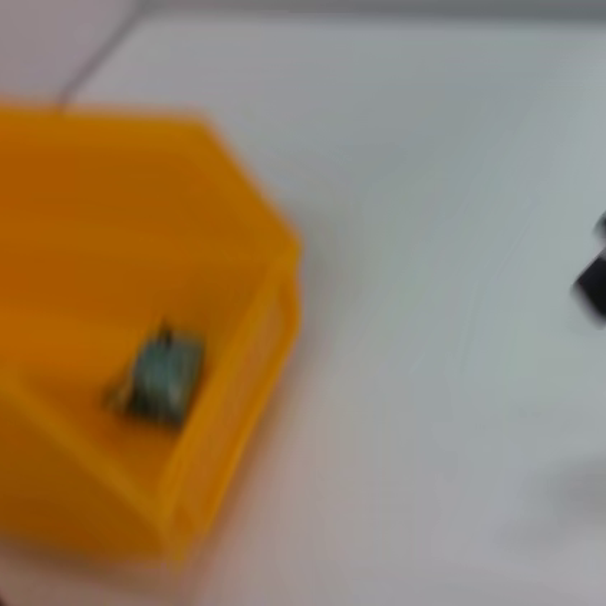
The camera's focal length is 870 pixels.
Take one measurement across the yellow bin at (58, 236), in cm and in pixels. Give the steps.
Actual size ≈ 17.7 cm
Edges: (89, 554), (98, 115)
Size in the image = √((98 - 89)² + (554 - 115)²) = 439 px
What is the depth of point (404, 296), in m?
0.438
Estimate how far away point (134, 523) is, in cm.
30.7
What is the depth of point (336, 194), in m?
0.504
